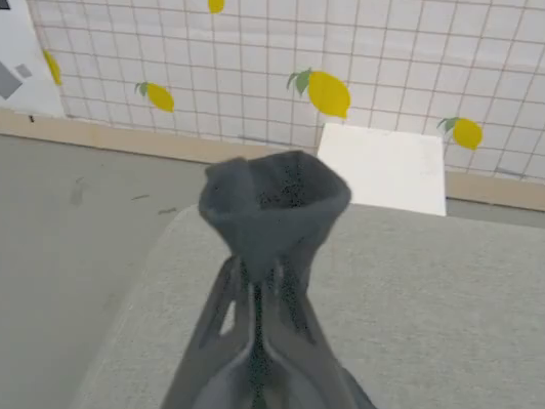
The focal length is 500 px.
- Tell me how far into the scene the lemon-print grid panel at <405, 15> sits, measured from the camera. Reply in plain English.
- 0.842 m, roughly.
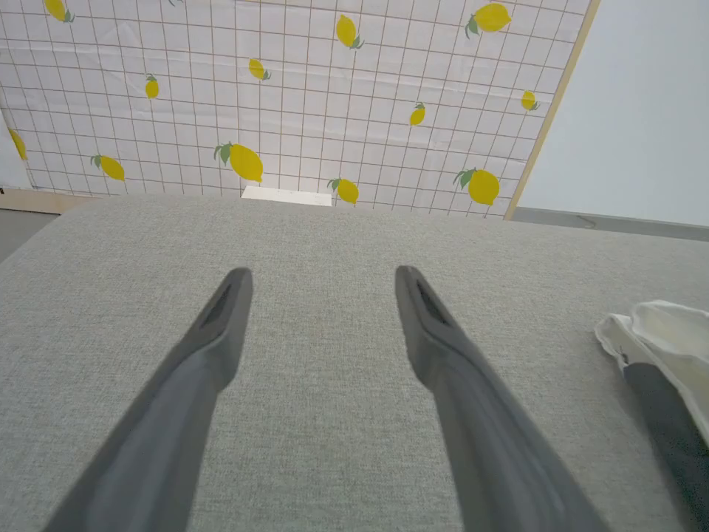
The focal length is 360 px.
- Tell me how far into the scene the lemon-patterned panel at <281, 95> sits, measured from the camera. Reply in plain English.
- 0.776 m, roughly.
